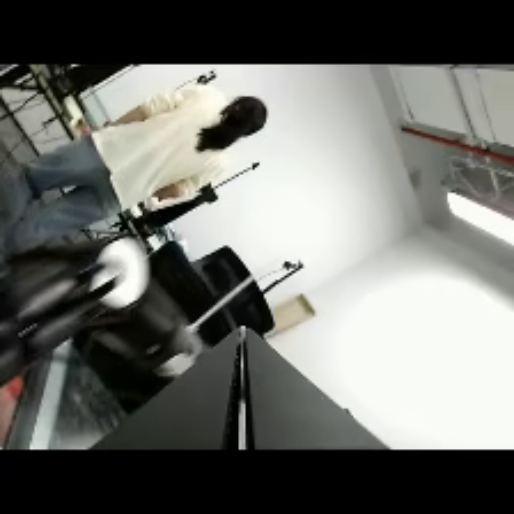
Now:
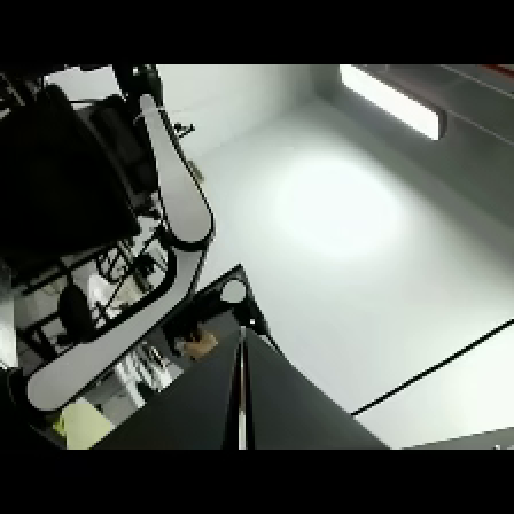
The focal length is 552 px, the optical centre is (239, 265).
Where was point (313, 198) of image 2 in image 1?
[429, 328]
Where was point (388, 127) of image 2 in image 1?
[505, 251]
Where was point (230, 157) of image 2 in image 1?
[341, 289]
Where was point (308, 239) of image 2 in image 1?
[427, 371]
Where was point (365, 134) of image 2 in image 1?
[480, 260]
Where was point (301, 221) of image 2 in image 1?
[418, 352]
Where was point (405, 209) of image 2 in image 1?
out of view
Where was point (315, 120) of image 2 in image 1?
[425, 249]
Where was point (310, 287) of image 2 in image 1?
[433, 424]
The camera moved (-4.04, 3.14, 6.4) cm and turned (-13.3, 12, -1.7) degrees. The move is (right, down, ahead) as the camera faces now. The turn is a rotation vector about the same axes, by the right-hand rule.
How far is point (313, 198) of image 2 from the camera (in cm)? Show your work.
Same point in image 1: (429, 328)
Lens distortion: small
Corrected for the turn = (429, 328) rotated by (13.3, -12, 1.7) degrees = (306, 203)
Disparity in x = 306 - 313 = -7 px, too small to triangulate
Depth ≈ 415.1 cm
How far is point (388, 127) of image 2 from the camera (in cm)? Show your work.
Same point in image 1: (505, 251)
Lens distortion: small
Corrected for the turn = (505, 251) rotated by (13.3, -12, 1.7) degrees = (381, 131)
Disparity in x = 381 - 388 = -7 px, too small to triangulate
Depth ≈ 442.8 cm
